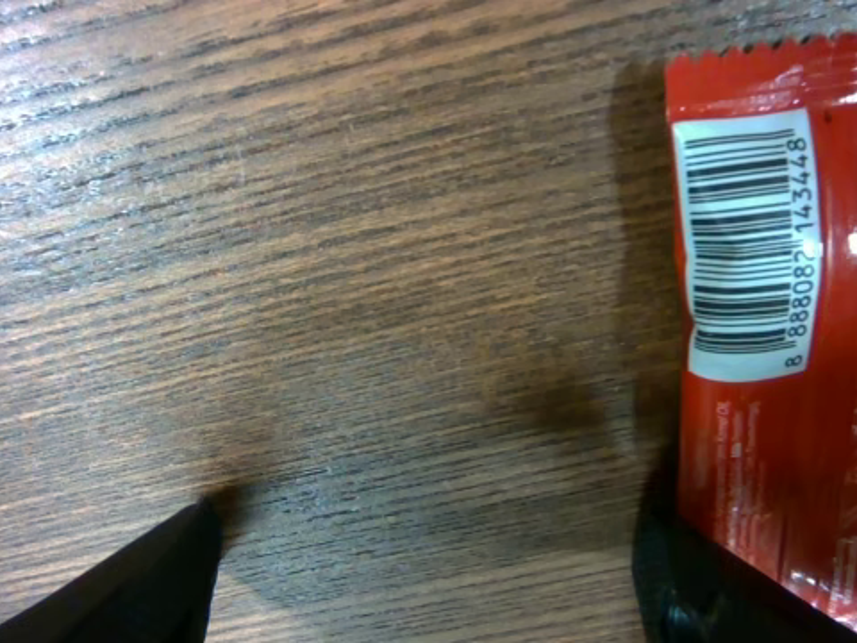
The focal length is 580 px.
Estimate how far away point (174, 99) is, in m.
0.073
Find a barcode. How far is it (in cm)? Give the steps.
Pixel: (747, 161)
Edge pixels: (743, 119), (761, 379)
Apparent size = √((761 − 743)² + (379 − 119)²) = 261 px
Actual size ≈ 3.3 cm
Distance from the camera = focal length × actual size ÷ apparent size = 580 × 3.3 ÷ 261 = 7.3 cm
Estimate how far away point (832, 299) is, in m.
0.072
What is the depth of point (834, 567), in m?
0.083
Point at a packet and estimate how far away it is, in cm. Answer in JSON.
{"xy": [786, 109], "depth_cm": 6.7}
